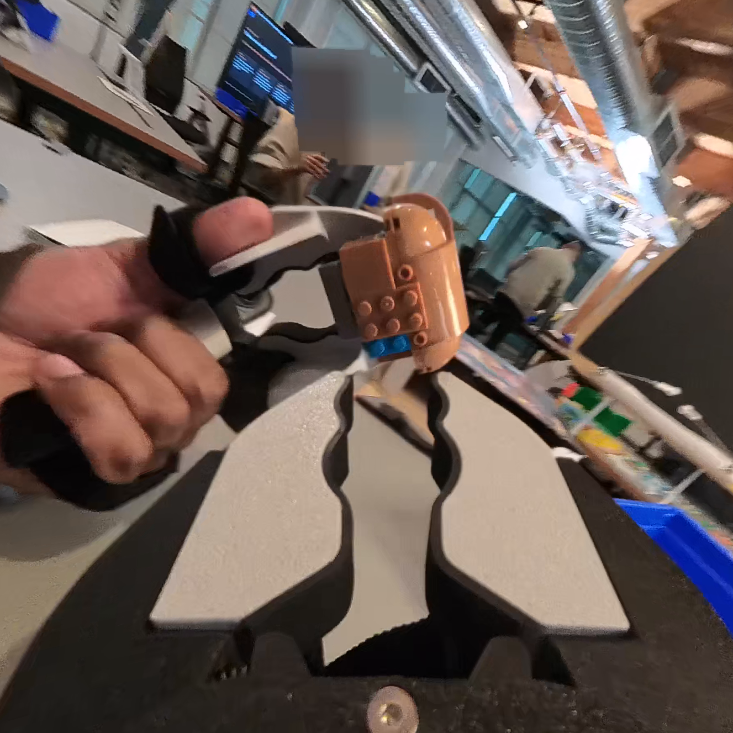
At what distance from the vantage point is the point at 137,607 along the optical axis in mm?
63

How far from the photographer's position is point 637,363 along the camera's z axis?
0.59 m

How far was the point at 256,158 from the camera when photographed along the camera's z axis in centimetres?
244.8

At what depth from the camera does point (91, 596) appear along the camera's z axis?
65mm

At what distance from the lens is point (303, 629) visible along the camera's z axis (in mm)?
68

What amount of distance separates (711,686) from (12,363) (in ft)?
0.69

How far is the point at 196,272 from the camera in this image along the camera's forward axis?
0.18m

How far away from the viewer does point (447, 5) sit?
4888 millimetres

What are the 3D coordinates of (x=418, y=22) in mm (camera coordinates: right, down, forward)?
(614, -3804, 5358)

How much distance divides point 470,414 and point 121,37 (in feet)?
19.23

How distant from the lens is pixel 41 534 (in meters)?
0.19

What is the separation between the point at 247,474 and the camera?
0.287 feet

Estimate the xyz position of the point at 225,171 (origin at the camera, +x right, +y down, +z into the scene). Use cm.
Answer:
(-143.0, -195.7, 488.0)

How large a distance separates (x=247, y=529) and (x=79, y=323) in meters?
0.15

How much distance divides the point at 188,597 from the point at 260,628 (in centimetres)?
1.2

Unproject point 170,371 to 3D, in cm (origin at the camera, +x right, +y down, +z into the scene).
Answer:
(-7.2, 0.3, 17.1)
